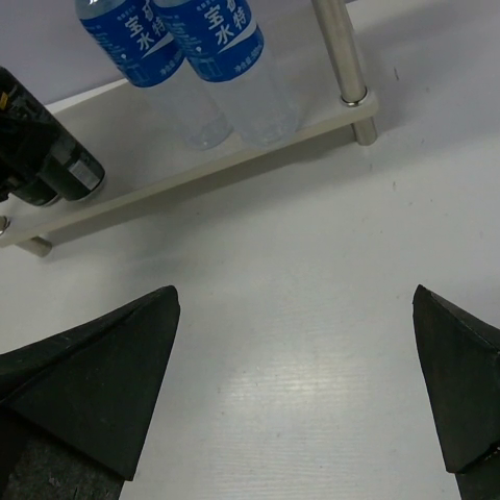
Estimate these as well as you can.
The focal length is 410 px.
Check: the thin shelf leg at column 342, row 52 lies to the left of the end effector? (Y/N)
N
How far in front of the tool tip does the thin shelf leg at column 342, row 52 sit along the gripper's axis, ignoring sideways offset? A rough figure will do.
28 cm
